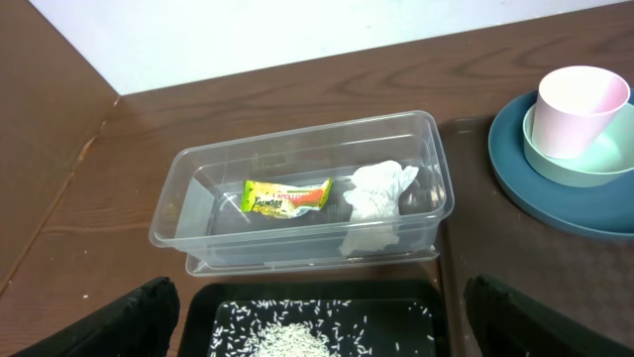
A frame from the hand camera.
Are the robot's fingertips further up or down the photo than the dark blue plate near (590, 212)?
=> down
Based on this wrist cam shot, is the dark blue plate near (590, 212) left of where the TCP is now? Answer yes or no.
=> no
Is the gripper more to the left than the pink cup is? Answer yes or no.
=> yes
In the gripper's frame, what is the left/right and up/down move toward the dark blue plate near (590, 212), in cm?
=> right by 29.2 cm, then down by 11.1 cm
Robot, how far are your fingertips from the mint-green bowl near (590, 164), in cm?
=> 41.9 cm
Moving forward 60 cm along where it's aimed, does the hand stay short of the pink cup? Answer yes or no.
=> no
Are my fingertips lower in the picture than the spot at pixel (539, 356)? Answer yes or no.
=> no
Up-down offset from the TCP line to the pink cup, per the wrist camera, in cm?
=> up by 0.3 cm
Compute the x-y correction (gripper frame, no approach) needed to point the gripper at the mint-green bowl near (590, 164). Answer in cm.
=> right by 31.4 cm, then down by 7.4 cm
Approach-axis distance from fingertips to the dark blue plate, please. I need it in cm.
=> 22.2 cm
